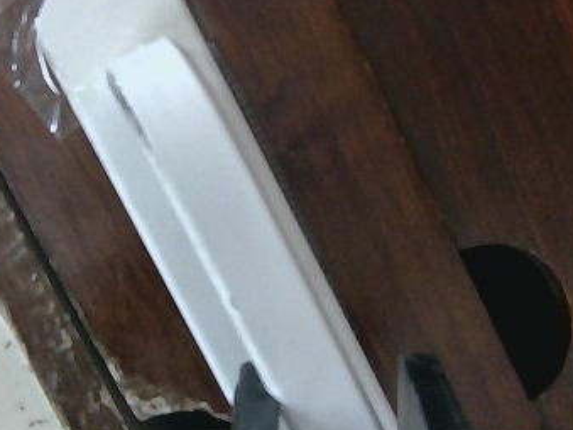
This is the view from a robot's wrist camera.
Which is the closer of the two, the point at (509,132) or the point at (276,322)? the point at (276,322)
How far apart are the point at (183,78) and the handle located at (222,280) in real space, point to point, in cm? approximately 3 cm
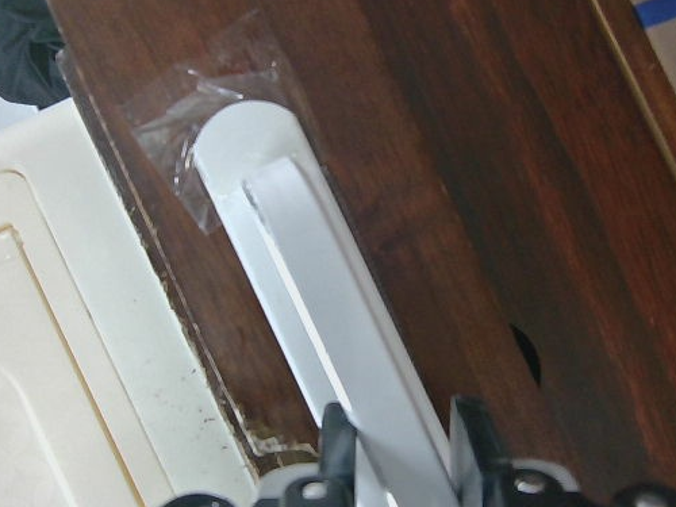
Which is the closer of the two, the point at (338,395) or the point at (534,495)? the point at (534,495)
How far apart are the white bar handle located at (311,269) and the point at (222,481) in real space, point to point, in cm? approximately 12 cm
